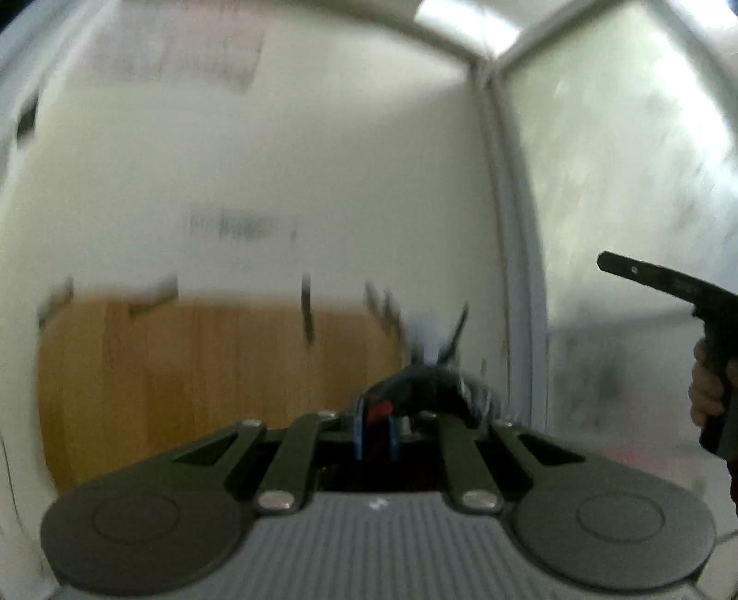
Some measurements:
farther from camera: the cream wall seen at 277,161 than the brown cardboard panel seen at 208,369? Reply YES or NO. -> YES.
